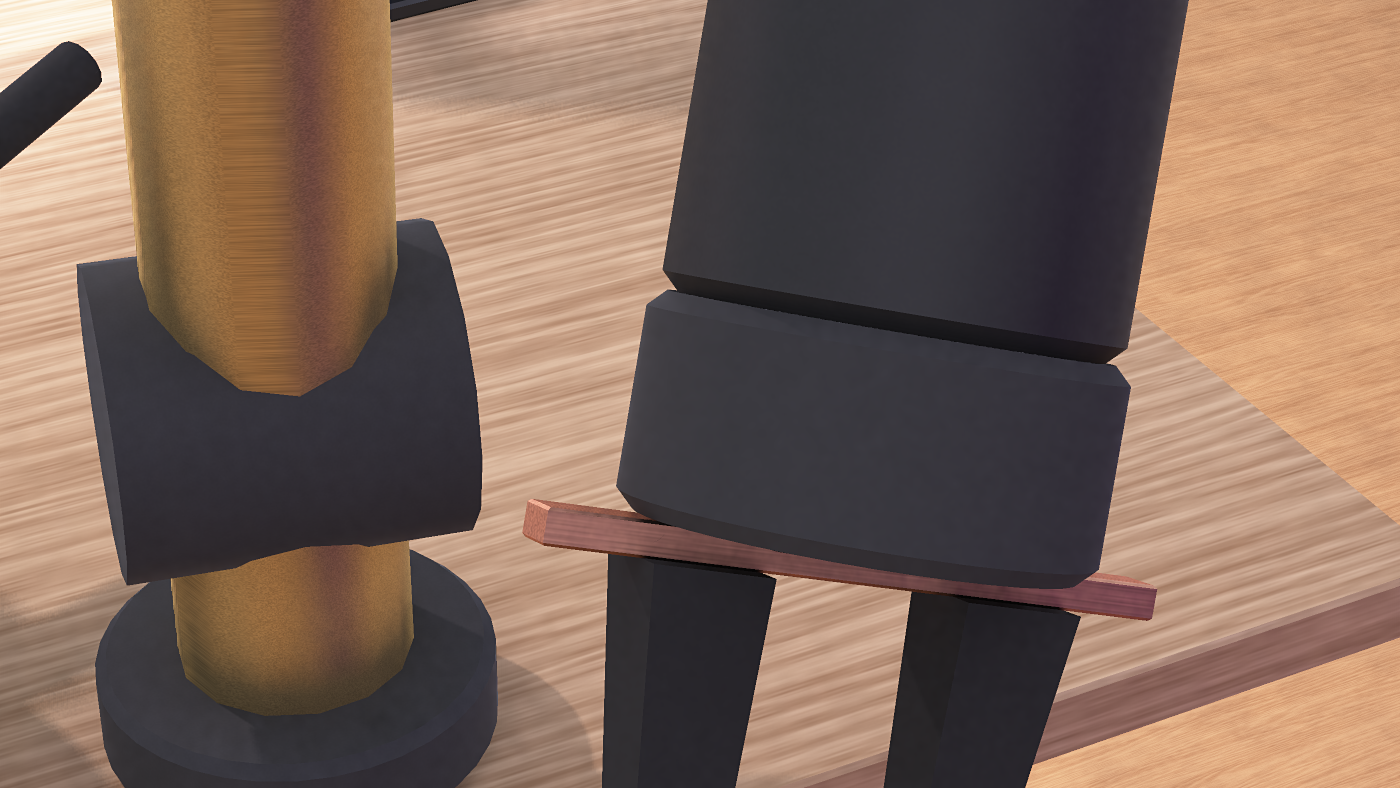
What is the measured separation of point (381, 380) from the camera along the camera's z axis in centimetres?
90.7

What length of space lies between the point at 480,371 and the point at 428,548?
124 mm

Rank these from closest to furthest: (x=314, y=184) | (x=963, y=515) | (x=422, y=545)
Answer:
(x=963, y=515), (x=314, y=184), (x=422, y=545)

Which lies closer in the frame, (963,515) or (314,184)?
(963,515)

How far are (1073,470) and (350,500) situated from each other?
50.1 centimetres

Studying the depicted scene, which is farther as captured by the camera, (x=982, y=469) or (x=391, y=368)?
(x=391, y=368)

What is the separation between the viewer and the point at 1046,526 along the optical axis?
1.452ft

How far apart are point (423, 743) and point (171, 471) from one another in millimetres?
135

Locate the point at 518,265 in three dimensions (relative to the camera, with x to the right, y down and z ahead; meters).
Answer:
(-0.079, -0.056, 1.283)

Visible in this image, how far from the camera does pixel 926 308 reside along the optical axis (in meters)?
0.433

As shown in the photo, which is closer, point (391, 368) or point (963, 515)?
point (963, 515)

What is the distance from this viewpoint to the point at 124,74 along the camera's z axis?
0.853m

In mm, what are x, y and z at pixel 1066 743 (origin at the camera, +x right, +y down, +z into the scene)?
(131, 125, 1054)

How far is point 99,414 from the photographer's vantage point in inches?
37.01

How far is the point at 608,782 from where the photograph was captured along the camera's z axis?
0.466 m

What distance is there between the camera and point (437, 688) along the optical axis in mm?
984

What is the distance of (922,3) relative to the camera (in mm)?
431

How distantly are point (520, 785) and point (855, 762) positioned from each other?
0.377ft

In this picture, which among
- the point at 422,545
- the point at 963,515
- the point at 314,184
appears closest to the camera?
the point at 963,515

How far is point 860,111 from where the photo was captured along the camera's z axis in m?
0.433

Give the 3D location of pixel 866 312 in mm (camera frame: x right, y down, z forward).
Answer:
(25, -12, 434)

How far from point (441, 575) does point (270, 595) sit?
10.4 centimetres

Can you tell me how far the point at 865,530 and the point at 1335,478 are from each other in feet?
2.481
